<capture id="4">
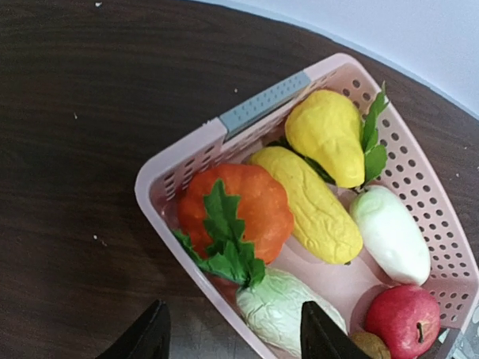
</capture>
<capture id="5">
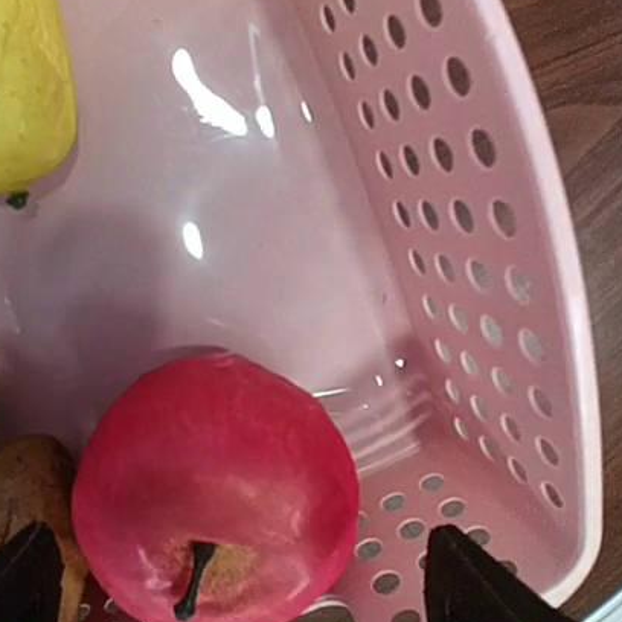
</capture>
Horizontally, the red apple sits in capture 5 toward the left.
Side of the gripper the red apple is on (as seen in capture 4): right
